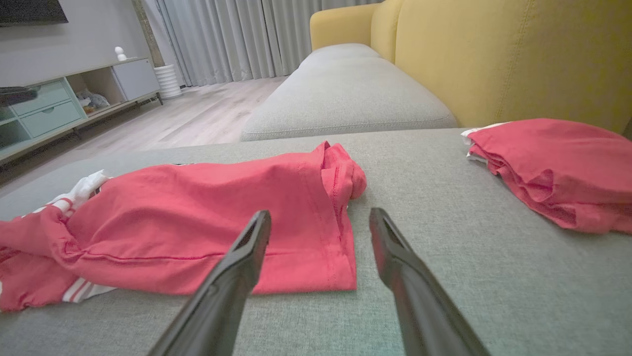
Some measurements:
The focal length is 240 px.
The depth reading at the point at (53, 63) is 187.1 cm.
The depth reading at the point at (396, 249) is 8.3 cm.
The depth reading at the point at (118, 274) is 17.0 cm.
